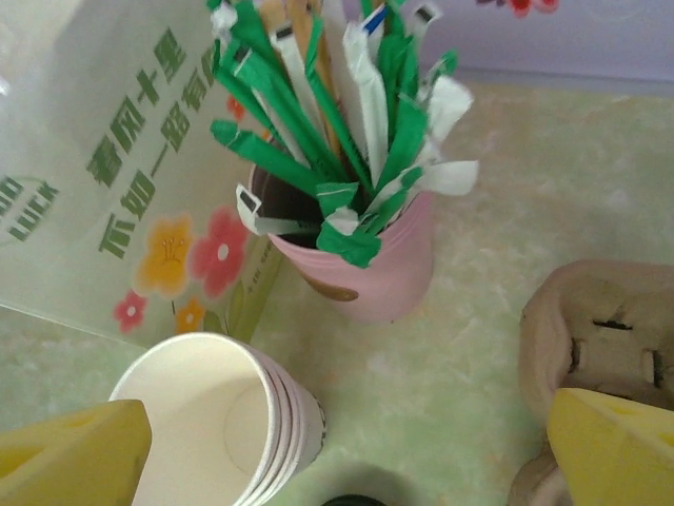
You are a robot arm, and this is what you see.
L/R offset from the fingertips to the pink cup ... 2.7cm to the right
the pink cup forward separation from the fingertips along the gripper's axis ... 17.4cm
